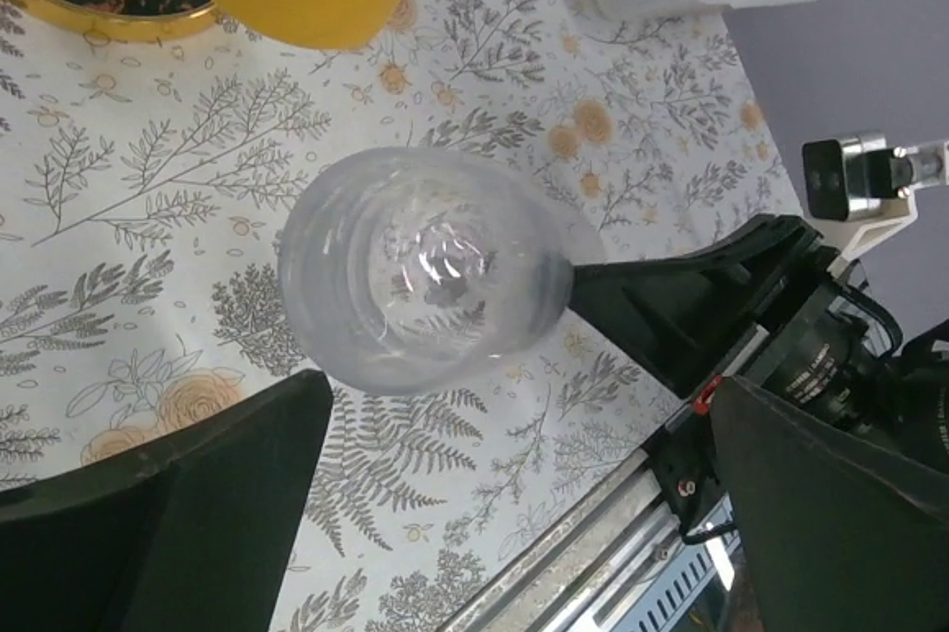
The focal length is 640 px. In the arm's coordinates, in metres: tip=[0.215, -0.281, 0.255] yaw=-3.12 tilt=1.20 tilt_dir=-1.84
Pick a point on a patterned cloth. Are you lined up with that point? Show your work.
Patterned cloth: at (158, 159)
Where the gripper would land if lowered straight down: (254, 425)
Offset right in the image: about -0.062 m
Offset up in the image: about 0.136 m
Image right, in the arm's axes = (cos(yaw), sin(yaw)) = (cos(-3.12), sin(-3.12)) = (-1.000, -0.022)
Image up, in the arm's axes = (-sin(yaw), cos(yaw)) = (0.022, -1.000)
Move = offset right * image right + offset up * image up = -0.062 * (-1.000, -0.022) + 0.136 * (0.022, -1.000) = (0.065, -0.135) m
Target = tip + move = (0.215, -0.281) + (0.065, -0.135) = (0.280, -0.416) m
Distance to move = sqrt(0.065^2 + (-0.135)^2) = 0.150 m
Lined up (within 0.02 m)? 0.150 >= 0.02, so no
